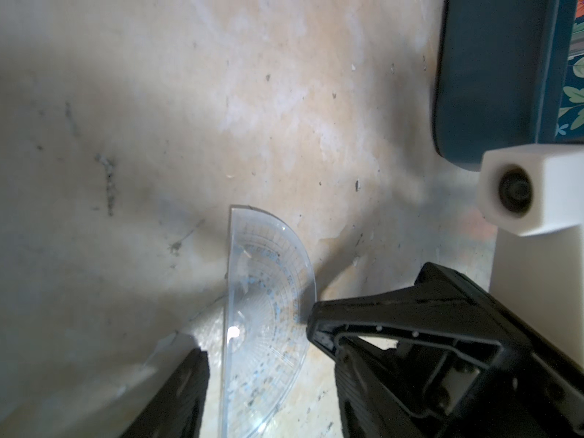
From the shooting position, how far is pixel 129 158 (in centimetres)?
6.9

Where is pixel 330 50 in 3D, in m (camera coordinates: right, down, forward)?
(0.018, -0.075, 0.119)

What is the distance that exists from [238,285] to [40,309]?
2.29 inches

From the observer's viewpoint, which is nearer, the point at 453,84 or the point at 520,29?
the point at 520,29

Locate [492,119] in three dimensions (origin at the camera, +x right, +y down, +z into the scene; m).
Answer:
(0.147, -0.068, 0.192)

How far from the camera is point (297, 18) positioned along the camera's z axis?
10.4 centimetres

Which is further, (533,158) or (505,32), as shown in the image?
(505,32)

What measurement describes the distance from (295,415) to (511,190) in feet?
0.460

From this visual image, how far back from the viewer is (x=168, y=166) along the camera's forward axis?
0.076 meters

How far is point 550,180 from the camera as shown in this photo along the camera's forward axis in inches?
3.51

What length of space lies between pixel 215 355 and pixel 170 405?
31 mm

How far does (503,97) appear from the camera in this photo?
0.605ft

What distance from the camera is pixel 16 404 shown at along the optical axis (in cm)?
5.7

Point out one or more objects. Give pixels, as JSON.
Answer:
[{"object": "clear semicircular protractor", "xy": [266, 299]}]

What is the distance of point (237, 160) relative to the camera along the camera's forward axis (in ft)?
0.301

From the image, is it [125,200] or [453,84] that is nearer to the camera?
[125,200]

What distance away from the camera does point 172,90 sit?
0.075 meters

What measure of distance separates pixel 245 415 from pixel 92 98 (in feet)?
0.410
